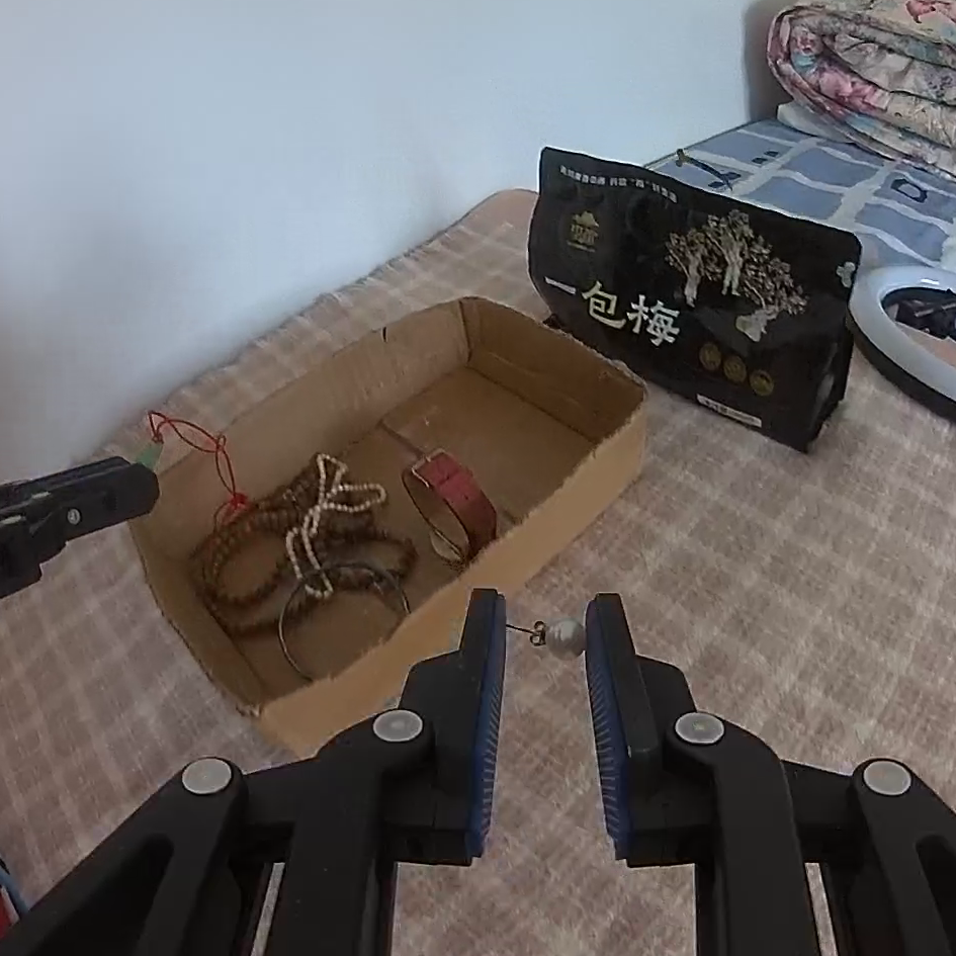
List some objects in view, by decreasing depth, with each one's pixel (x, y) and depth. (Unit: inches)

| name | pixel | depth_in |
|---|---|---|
| cardboard box | [549, 429] | 15.6 |
| black snack bag | [737, 310] | 14.1 |
| red leather bracelet | [461, 519] | 11.4 |

